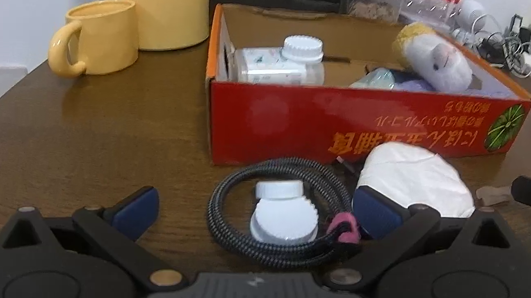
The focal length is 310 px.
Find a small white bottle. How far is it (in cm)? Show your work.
Location: (296, 64)
Opposite edges: (234, 60), (321, 60)
Apparent size = 321 - 234 = 87 px
True size ≈ 8.3 cm
Depth = focal length * true size / apparent size = 310 * 8.3 / 87 = 29.6 cm
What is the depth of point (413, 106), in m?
0.202
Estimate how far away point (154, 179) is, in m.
0.203
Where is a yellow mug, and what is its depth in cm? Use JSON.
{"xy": [98, 42], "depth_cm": 31.4}
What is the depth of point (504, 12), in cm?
58.9
